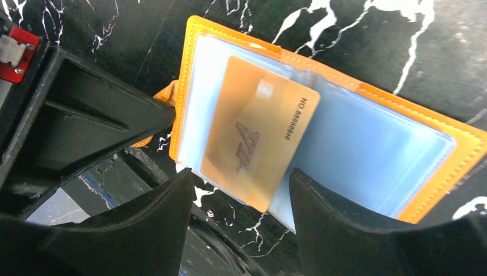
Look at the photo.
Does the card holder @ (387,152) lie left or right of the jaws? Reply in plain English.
Relative to the end effector, the card holder @ (387,152) falls on the right.

